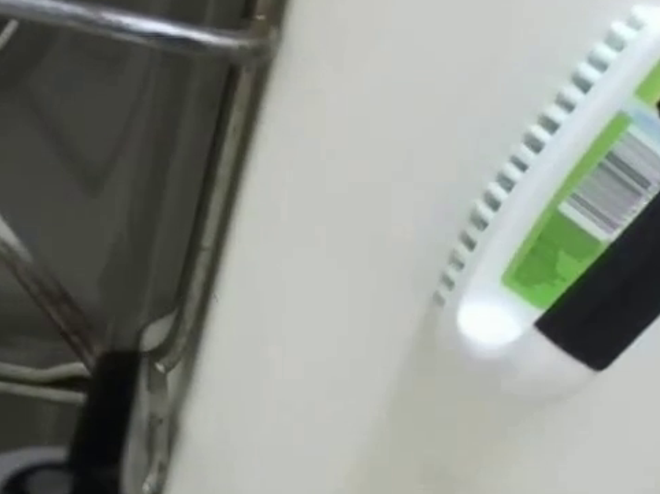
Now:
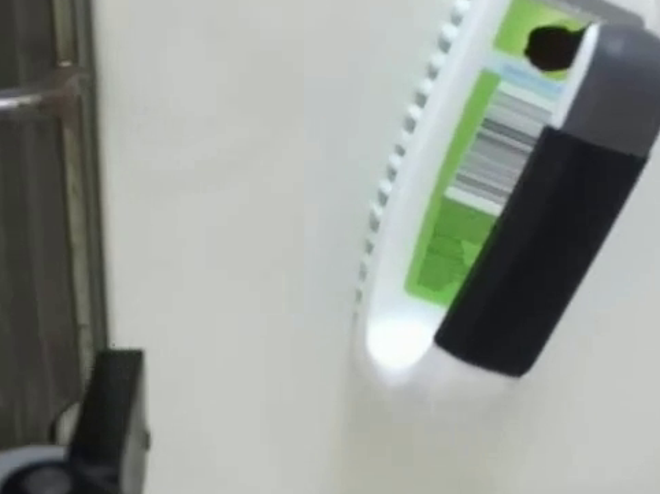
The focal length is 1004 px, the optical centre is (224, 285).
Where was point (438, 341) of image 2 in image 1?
[539, 328]
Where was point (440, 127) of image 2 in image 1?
[569, 152]
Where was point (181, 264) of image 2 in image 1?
[303, 215]
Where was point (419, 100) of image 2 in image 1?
[548, 125]
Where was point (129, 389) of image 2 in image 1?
on the gripper
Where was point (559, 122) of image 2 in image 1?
out of view
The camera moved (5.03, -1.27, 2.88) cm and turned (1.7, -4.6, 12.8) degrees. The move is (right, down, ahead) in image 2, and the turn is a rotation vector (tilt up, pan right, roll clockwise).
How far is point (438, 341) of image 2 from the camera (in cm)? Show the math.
In image 1: (539, 328)
Lens distortion: small
Without the rotation = (539, 328) rotated by (-1.7, 4.6, -12.8) degrees = (635, 277)
Shift in x = 635 − 438 = 197 px
Pixels from centre = 635 − 224 = 411 px
Depth = (focal length × move right − pixels from centre × move ahead) ÷ shift = (1004 × 5.03 − 411 × 2.88) ÷ 197 = (5050.12 − 1183.68) ÷ 197 = 3866.44 ÷ 197 = 19.6 cm
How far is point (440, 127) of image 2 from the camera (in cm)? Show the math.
In image 1: (569, 152)
Lens distortion: small
Without the rotation = (569, 152) rotated by (-1.7, 4.6, -12.8) degrees = (623, 94)
Shift in x = 623 − 440 = 183 px
Pixels from centre = 623 − 224 = 399 px
Depth = (focal length × move right − pixels from centre × move ahead) ÷ shift = (1004 × 5.03 − 399 × 2.88) ÷ 183 = (5050.12 − 1149.12) ÷ 183 = 3901 ÷ 183 = 21.3 cm
